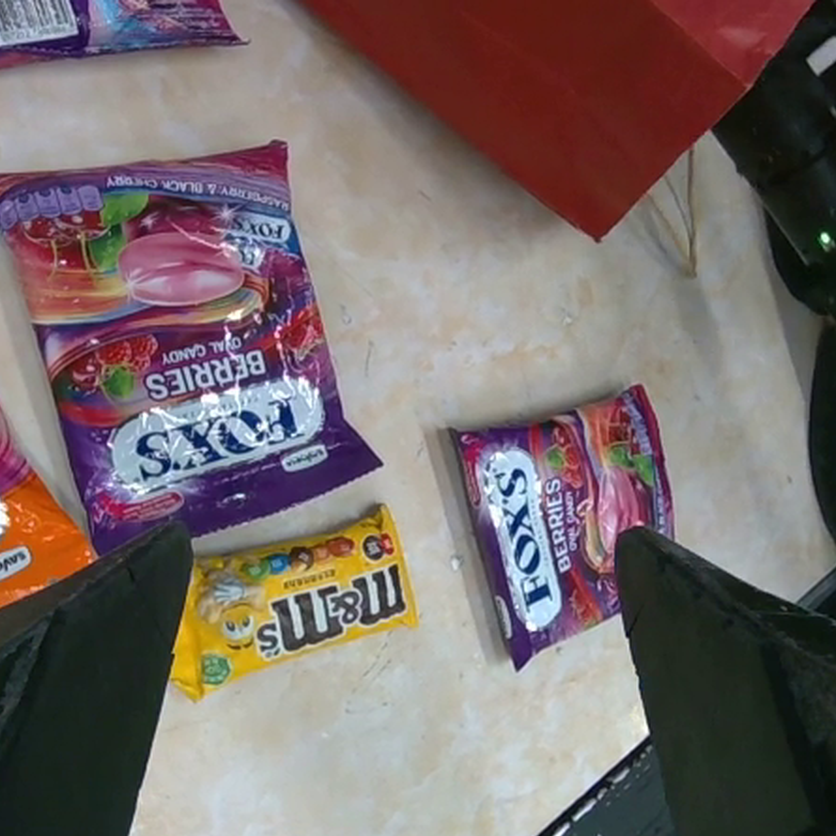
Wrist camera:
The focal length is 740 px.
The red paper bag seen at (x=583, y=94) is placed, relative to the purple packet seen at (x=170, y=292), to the right in this shot.
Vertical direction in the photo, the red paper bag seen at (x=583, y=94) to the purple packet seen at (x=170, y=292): down.
